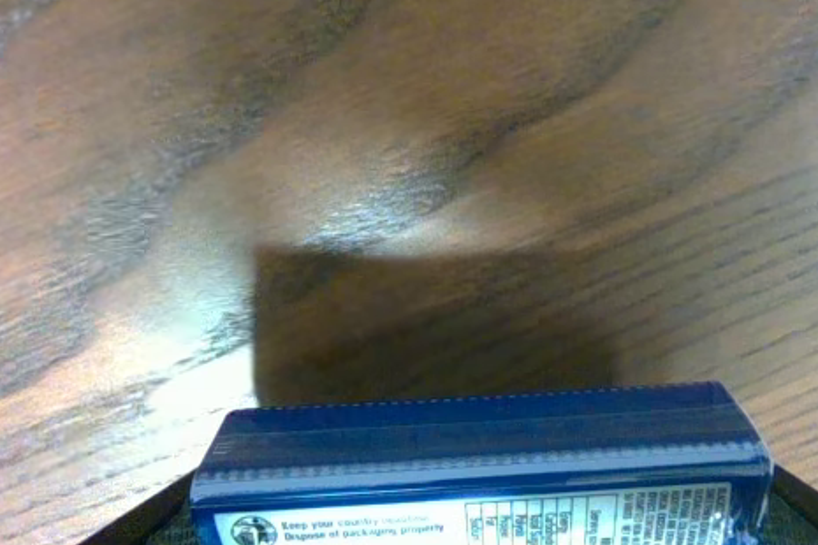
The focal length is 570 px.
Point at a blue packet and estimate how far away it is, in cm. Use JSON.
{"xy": [570, 498], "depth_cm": 6.7}
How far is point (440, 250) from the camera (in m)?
0.088
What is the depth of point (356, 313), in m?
0.092
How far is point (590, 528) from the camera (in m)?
0.069
